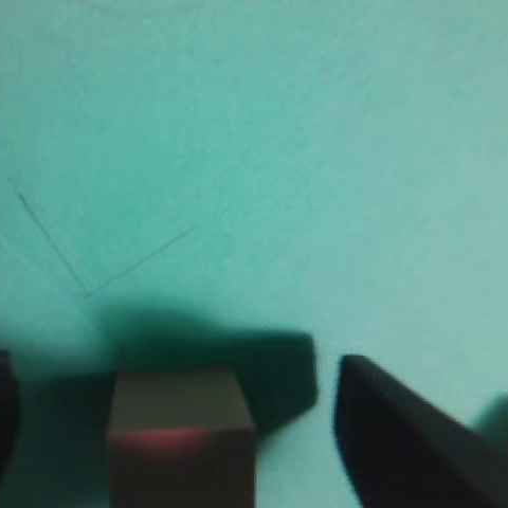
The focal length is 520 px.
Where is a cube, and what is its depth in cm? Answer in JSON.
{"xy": [179, 436], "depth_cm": 10.5}
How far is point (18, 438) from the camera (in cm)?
10.5
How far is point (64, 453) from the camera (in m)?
0.133
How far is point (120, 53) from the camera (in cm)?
11.7
